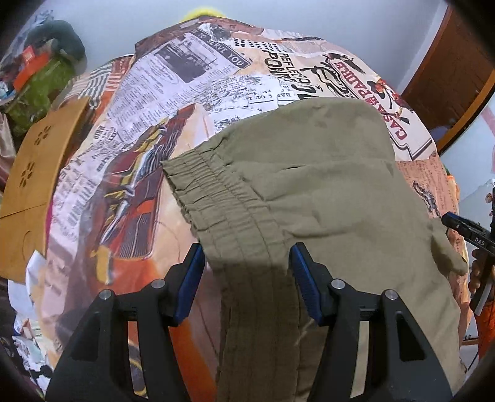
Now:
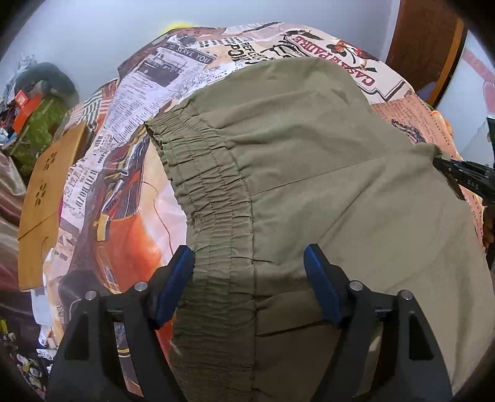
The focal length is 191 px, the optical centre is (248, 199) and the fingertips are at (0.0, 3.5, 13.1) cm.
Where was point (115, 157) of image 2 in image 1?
[119, 168]
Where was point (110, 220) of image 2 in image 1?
[113, 257]
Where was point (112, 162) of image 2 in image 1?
[115, 174]
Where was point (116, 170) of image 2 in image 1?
[119, 186]
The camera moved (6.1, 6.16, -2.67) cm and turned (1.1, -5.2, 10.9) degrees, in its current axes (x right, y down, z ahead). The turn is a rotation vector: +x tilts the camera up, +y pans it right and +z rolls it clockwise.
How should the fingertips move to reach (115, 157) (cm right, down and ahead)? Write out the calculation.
In image 1: (119, 168)
Lens distortion: too large to triangulate
Depth ≈ 25.1 cm
Right of the camera ≈ -21.8 cm
Down from the camera ≈ -6.8 cm
From the fingertips = (right, down, depth) - fingertips = (-21.8, -6.8, 25.1) - (0.0, 3.5, 13.1) = (-21.8, -10.3, 12.0) cm
Is that point where the fingertips would close? no
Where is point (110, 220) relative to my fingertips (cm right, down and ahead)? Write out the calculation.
In image 1: (113, 257)
Lens distortion: too large to triangulate
Depth ≈ 19.4 cm
Right of the camera ≈ -17.5 cm
Down from the camera ≈ 2.7 cm
From the fingertips = (right, down, depth) - fingertips = (-17.5, 2.7, 19.4) - (0.0, 3.5, 13.1) = (-17.5, -0.8, 6.3) cm
Is that point where the fingertips would close? no
